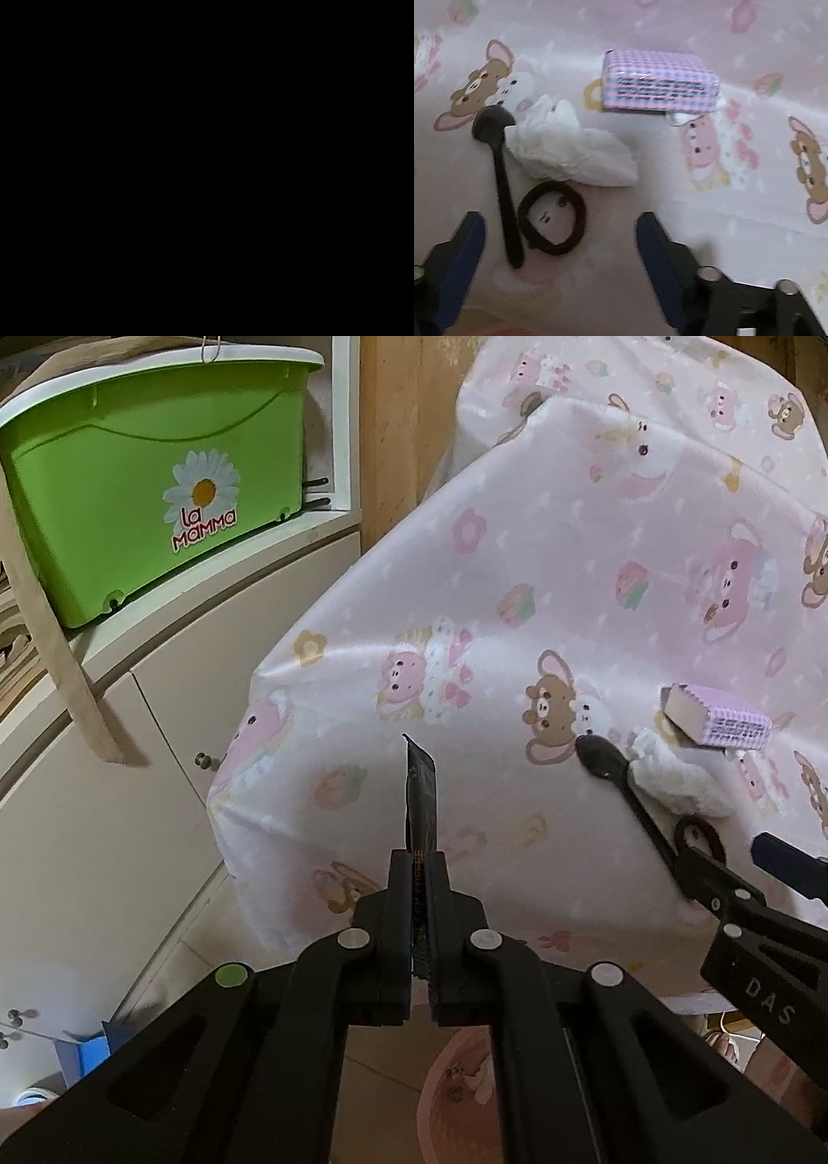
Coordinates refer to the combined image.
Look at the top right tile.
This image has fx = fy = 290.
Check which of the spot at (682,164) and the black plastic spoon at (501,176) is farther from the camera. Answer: The spot at (682,164)
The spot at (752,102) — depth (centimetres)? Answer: Around 22.0 centimetres
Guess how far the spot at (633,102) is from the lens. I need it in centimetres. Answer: Around 17.2 centimetres
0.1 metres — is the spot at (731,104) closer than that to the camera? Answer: Nope
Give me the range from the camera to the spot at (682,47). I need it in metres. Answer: Around 0.203 metres
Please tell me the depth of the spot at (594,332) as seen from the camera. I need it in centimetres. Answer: Around 11.5 centimetres
